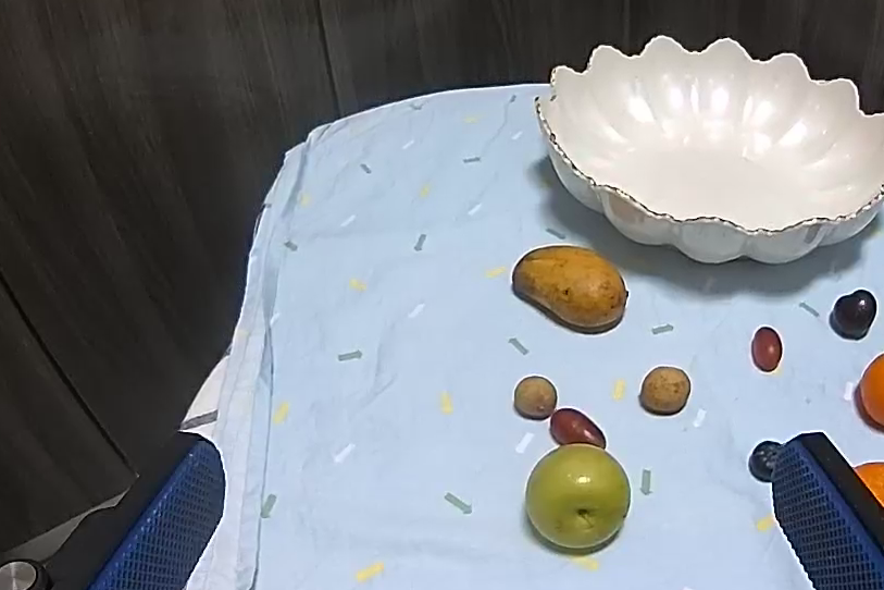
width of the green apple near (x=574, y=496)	4.6 cm
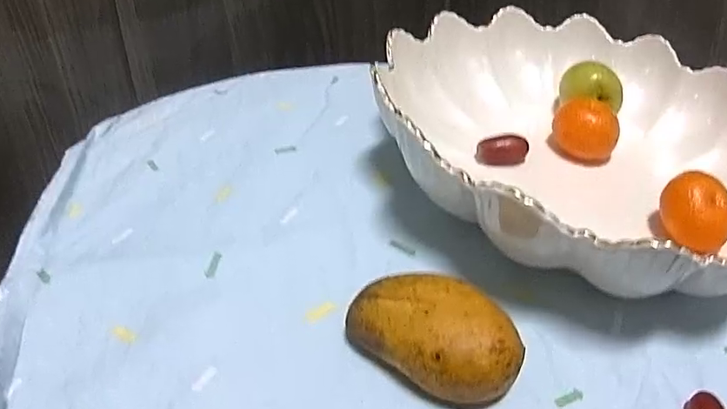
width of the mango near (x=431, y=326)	4.5 cm
